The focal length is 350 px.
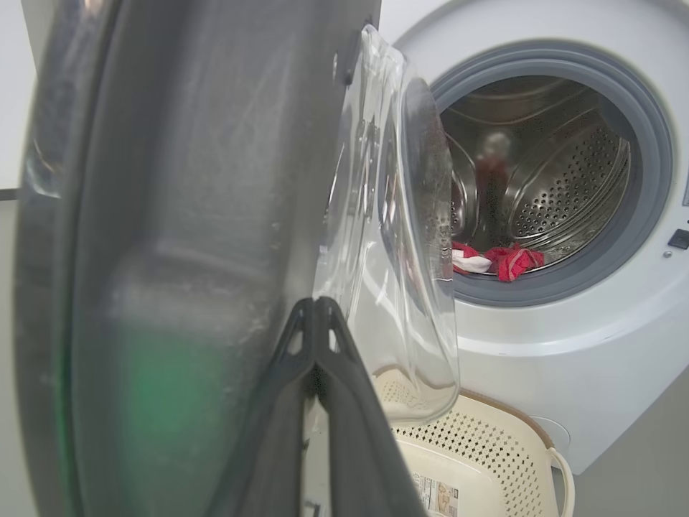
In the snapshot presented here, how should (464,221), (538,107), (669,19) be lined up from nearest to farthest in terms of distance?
(669,19) → (538,107) → (464,221)

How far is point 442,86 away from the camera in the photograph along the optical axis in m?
0.44

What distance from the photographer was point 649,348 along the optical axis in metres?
0.49

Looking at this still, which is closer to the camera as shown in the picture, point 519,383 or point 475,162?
point 519,383

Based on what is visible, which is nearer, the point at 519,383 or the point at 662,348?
the point at 662,348

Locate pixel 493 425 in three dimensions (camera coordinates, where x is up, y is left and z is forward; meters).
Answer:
(-0.292, -0.259, 0.608)

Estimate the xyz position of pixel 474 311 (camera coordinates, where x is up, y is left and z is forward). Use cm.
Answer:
(-8.5, -20.5, 56.6)

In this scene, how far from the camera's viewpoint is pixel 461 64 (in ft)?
1.42

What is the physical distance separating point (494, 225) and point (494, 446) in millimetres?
482

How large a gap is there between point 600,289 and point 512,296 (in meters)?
0.11

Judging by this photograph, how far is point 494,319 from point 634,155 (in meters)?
0.28

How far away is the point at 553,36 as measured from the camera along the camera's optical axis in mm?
392

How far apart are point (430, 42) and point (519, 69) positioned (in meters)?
0.10

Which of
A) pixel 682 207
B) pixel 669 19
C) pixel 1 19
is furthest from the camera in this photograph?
pixel 1 19

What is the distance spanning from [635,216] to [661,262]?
0.244 ft

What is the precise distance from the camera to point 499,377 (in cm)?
58.4

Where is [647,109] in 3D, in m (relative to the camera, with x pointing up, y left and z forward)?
(0.161, -0.328, 0.395)

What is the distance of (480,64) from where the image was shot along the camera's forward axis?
42.2 centimetres

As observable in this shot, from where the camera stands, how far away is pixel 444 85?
17.36 inches

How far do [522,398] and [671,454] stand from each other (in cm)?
45.7

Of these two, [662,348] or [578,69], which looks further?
[662,348]

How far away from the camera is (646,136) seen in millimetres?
405

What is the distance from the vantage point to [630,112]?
1.313 ft
